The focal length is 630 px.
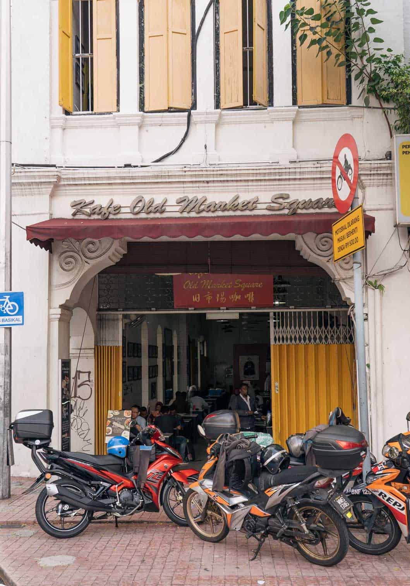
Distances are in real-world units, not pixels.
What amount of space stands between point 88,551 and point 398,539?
307 cm

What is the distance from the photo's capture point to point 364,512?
612 centimetres

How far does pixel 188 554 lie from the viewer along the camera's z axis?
245 inches

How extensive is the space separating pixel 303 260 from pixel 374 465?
16.0 feet

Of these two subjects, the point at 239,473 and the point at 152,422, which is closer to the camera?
the point at 239,473

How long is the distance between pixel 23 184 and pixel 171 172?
2.31m

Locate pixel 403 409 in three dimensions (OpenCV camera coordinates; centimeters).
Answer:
(288, 169, 909)

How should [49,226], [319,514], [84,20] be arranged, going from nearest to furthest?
[319,514]
[49,226]
[84,20]

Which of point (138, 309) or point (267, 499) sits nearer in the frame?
point (267, 499)

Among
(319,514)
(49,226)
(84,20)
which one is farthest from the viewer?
(84,20)

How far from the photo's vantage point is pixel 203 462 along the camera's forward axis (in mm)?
11773

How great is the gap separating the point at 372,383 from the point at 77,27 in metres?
7.55

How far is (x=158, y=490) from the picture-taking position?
7105 millimetres

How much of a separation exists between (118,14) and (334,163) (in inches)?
200

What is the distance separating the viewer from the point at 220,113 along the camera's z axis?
9.71 meters

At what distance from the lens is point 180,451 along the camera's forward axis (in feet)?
36.6

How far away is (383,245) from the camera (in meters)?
9.30

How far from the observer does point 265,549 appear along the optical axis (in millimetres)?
6379

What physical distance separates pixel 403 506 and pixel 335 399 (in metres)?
5.04

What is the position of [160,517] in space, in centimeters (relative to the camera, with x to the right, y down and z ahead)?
(-55, 274, 765)

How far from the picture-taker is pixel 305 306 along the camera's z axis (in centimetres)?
1103

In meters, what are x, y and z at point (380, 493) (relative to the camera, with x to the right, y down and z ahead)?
(1.67, 1.91, 5.95)

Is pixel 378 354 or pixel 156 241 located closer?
pixel 378 354
